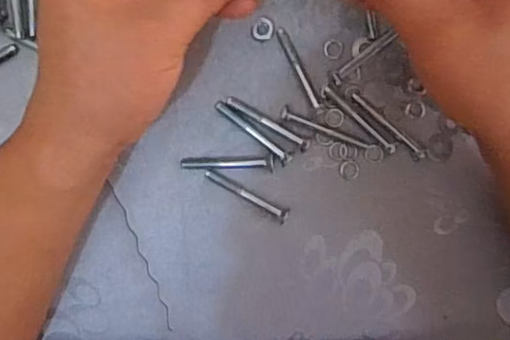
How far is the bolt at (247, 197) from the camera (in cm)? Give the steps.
Edge pixels: (204, 173), (287, 218)
Real size ≈ 5.7 cm
Apparent size = √((287 - 204)² + (218 - 173)²) = 94 px
Focal length ≈ 570 px
Depth = focal length · real size / apparent size = 570 · 5.7 / 94 = 34.6 cm
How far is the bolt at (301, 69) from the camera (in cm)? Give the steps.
Edge pixels: (278, 28), (319, 109)
Real size ≈ 5.4 cm
Apparent size = √((319 - 278)² + (109 - 28)²) = 91 px
Depth = focal length · real size / apparent size = 570 · 5.4 / 91 = 33.8 cm
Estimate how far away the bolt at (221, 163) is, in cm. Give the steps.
Edge pixels: (179, 162), (273, 162)
Real size ≈ 5.6 cm
Apparent size = 273 - 179 = 94 px
Depth = focal length · real size / apparent size = 570 · 5.6 / 94 = 34.0 cm
